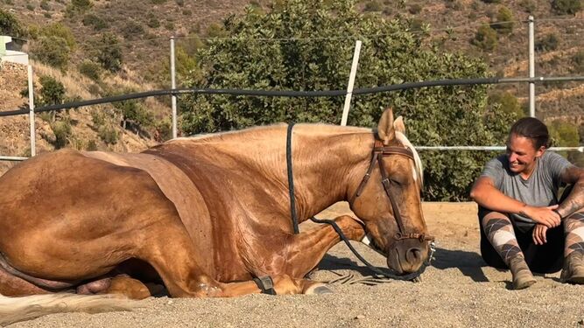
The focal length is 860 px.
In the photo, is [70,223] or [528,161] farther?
[528,161]

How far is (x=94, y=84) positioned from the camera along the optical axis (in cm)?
3012

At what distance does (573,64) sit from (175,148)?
34.5 meters

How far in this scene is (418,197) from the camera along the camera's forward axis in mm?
5094

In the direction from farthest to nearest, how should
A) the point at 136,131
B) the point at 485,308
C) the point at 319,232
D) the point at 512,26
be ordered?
the point at 512,26, the point at 136,131, the point at 319,232, the point at 485,308

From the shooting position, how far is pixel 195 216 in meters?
4.72

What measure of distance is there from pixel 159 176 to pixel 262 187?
779 millimetres

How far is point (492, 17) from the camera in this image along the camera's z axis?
155 feet

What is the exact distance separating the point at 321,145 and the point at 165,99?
92.3ft

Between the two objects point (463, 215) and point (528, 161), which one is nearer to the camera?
point (528, 161)

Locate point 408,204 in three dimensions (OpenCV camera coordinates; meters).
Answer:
(0.68, 0.24, 5.04)

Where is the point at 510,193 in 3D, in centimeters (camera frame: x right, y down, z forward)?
(145, 20, 573)

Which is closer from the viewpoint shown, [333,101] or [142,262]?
[142,262]

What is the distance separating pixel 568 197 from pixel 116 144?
768 inches

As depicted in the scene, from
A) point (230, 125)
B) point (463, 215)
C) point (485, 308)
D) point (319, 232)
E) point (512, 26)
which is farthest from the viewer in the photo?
point (512, 26)

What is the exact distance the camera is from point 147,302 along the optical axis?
4.29m

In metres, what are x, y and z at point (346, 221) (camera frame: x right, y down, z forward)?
(0.33, 0.35, 5.22)

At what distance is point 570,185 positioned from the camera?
218 inches

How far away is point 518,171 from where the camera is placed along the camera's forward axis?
18.7ft

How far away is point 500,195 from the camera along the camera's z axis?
18.1ft

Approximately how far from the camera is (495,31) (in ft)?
139

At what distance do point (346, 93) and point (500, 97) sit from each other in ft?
82.8

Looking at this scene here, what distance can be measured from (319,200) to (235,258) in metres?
0.77
